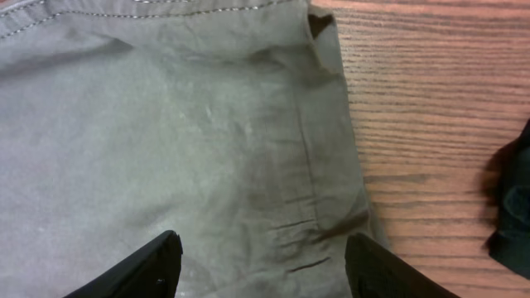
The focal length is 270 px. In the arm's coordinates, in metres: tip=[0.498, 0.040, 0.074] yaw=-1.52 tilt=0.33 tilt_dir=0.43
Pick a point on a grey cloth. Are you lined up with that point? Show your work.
Grey cloth: pixel (175, 127)
Where the gripper would land: (278, 187)
Offset right in the image ≈ -0.068 m
Offset up in the image ≈ 0.038 m
Image right, in the arm's axes = (cos(yaw), sin(yaw)) = (cos(-1.52), sin(-1.52)) = (0.051, -0.999)
Image up, in the arm's axes = (-sin(yaw), cos(yaw)) = (0.999, 0.051)
Move = offset right · image right + offset up · image up = -0.068 · (0.051, -0.999) + 0.038 · (0.999, 0.051) = (0.034, 0.070) m
New position = tip + move = (0.498, 0.040) + (0.034, 0.070) = (0.532, 0.110) m
Distance to move = √(0.034² + 0.070²) = 0.078 m
Lined up (within 0.02 m)? 0.078 ≥ 0.02, so no
